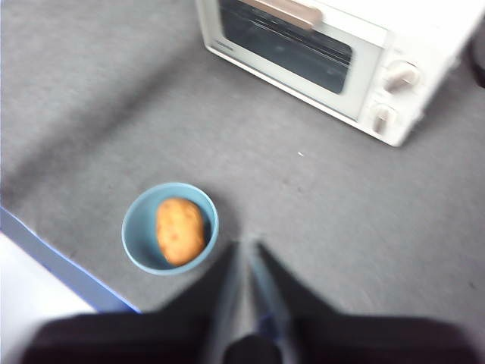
distance camera the potato at (179,227)
[inches]

16.9 in.

Along its longest axis, how long is the potato at (179,227)? [inches]

3.4 in.

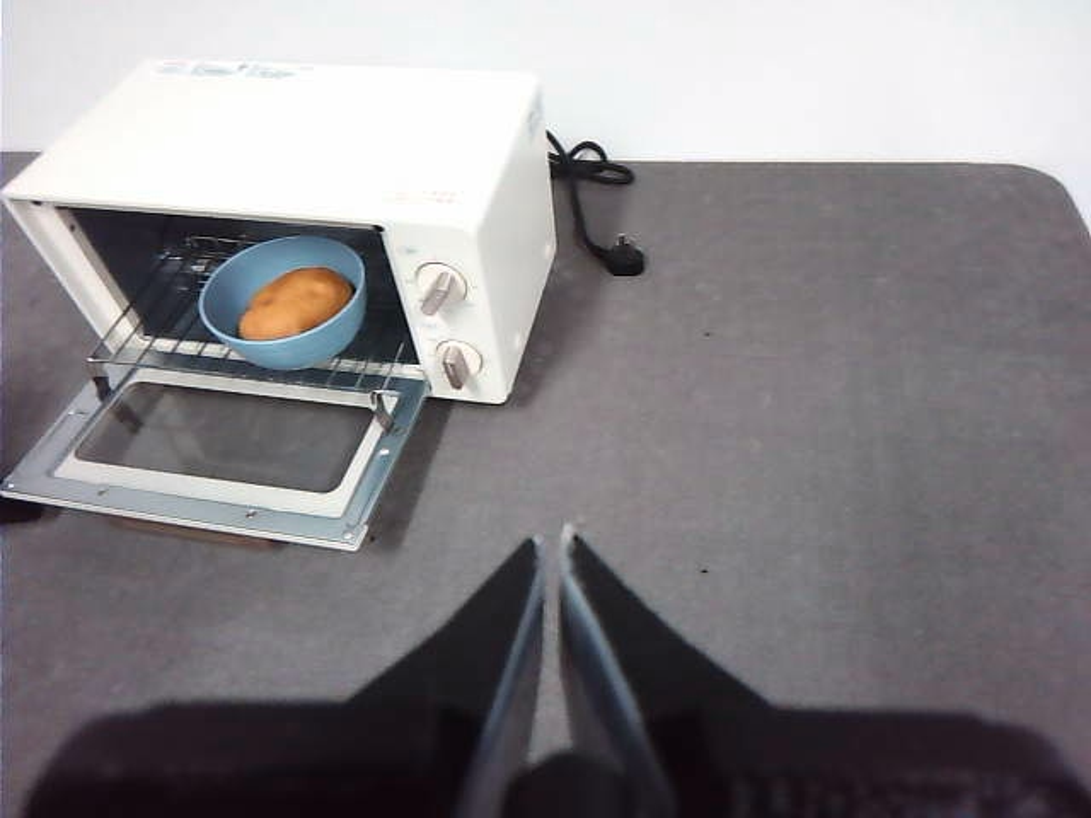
distance camera the oven at (207,161)
[inches]

21.9 in.

Along its longest axis, how long is the orange-brown potato at (304,297)? [inches]

3.2 in.

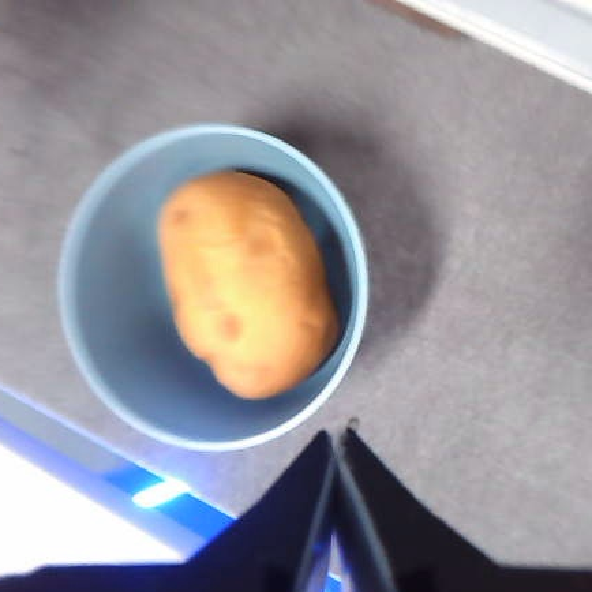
distance camera the bowl at (131,355)
[inches]

10.3 in.

